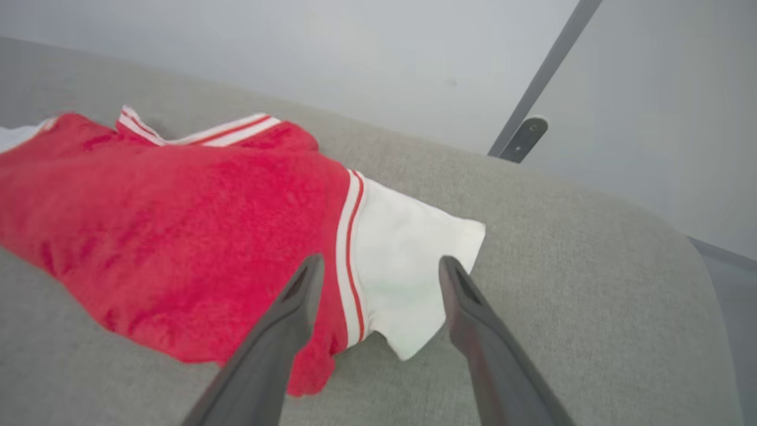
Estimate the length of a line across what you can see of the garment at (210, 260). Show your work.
True span ≈ 17.8 cm
Endpoints: (172, 356), (269, 116)
Span in the image = √((269 − 172)² + (356 − 116)²) = 259 px
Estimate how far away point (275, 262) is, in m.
0.184
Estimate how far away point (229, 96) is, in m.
0.326
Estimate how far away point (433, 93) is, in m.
0.473
